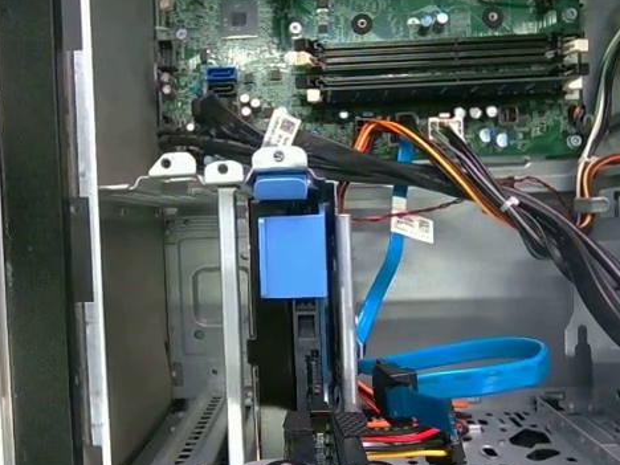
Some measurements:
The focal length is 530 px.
Between the point at (80, 264) and the point at (561, 300), the one closer to the camera is the point at (80, 264).
The distance between the lens and the point at (301, 298) is 6.8 inches.
The vector from the point at (80, 264) to the point at (301, 298) has a length of 2.7 inches.
The point at (73, 188) is at a depth of 6.1 inches.
